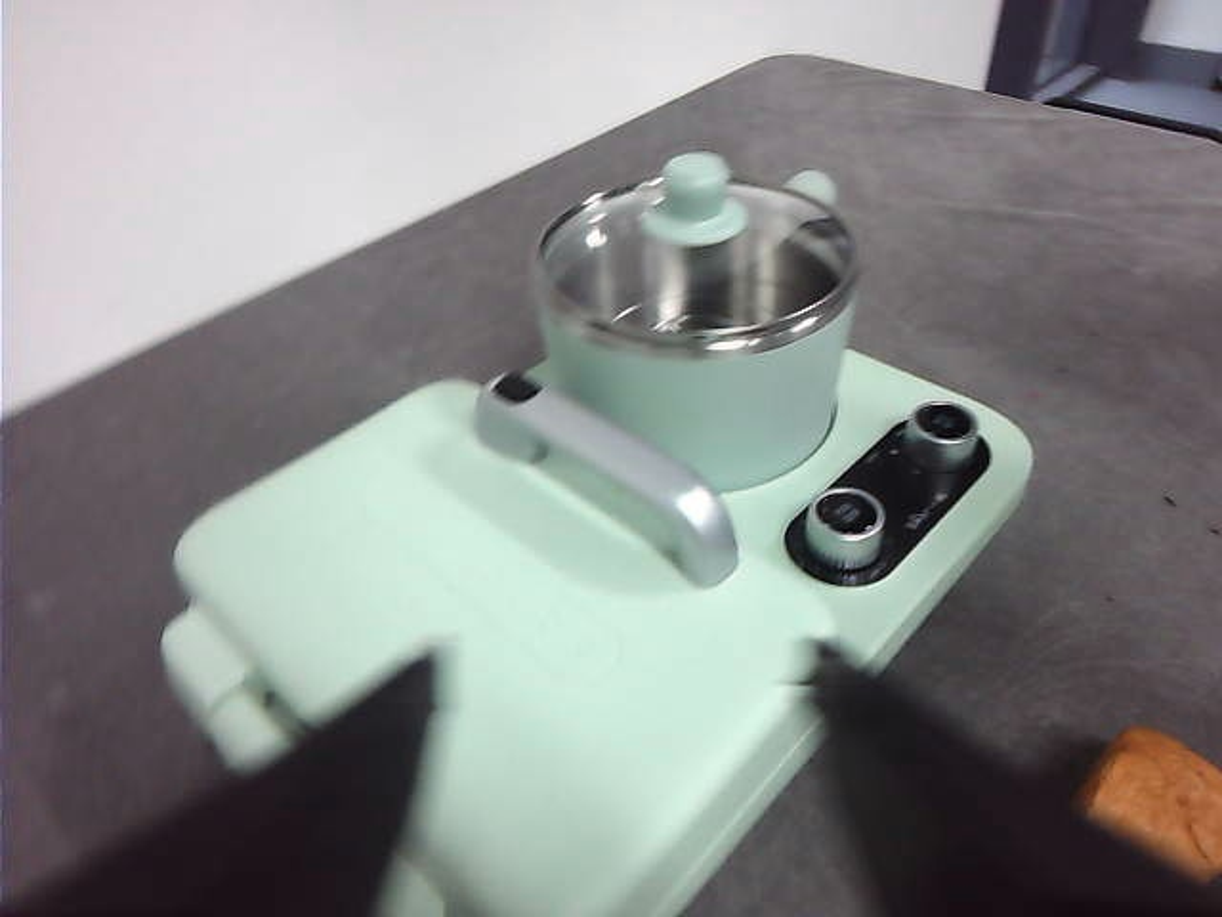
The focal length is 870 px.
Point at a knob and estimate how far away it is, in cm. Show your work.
Pixel: (846, 516)
Edge pixels: (838, 567), (849, 488)
Span in pixels = √((849 − 838)² + (567 − 488)²) = 80 px
True span ≈ 3.5 cm
Depth = focal length × true span / span in pixels = 870 × 3.5 / 80 = 38.1 cm
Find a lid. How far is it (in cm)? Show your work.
Pixel: (701, 262)
Edge pixels: (539, 254), (854, 254)
Span in pixels = 854 − 539 = 315 px
True span ≈ 15.4 cm
Depth = focal length × true span / span in pixels = 870 × 15.4 / 315 = 42.5 cm
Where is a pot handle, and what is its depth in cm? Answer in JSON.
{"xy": [527, 421], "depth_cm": 37.4}
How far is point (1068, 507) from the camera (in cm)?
47.9
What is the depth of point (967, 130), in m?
0.859
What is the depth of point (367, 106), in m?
0.711
